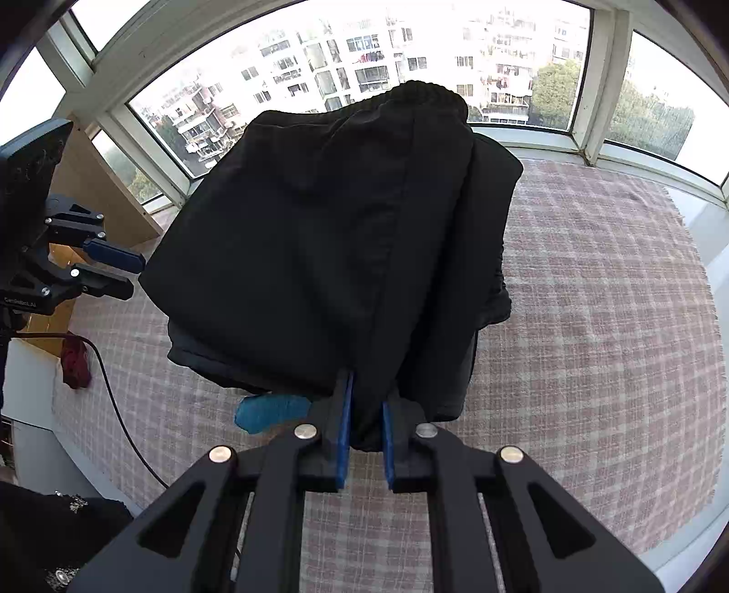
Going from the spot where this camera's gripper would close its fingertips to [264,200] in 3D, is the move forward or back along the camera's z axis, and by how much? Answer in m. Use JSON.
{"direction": "forward", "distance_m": 0.060}

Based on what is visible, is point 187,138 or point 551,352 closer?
point 551,352

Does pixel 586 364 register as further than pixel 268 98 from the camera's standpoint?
No

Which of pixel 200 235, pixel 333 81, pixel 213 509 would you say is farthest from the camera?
pixel 333 81

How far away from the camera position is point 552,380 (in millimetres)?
261

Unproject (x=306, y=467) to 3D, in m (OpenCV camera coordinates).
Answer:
(-0.018, 0.047, 0.071)

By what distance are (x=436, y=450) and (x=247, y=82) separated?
1.800ft

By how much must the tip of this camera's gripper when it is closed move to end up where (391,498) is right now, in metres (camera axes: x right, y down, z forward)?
(0.025, 0.177, 0.130)

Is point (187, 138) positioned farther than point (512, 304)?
Yes

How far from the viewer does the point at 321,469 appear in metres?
0.070

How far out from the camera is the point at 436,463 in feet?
0.225

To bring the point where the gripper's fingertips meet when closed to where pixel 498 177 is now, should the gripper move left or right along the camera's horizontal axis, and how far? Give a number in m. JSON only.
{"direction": "right", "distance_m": 0.064}

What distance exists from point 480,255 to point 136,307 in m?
0.626

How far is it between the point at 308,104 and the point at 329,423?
511 millimetres

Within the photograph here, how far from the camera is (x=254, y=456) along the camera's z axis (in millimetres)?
72

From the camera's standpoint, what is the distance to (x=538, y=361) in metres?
0.272

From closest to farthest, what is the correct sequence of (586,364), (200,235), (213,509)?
(213,509)
(200,235)
(586,364)

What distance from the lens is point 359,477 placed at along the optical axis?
274mm

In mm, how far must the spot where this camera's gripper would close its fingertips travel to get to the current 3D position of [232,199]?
170

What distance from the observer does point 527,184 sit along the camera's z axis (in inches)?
14.16

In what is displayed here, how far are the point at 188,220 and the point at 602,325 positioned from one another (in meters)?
0.452

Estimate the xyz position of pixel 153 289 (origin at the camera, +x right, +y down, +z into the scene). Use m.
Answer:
(-0.171, -0.012, 0.177)

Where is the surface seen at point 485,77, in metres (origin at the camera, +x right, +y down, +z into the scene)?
(0.194, -0.373, 0.318)

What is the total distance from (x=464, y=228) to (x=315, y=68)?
42.3 cm

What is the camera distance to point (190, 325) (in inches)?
6.99

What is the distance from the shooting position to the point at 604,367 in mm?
246

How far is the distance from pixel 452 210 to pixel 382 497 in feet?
0.964
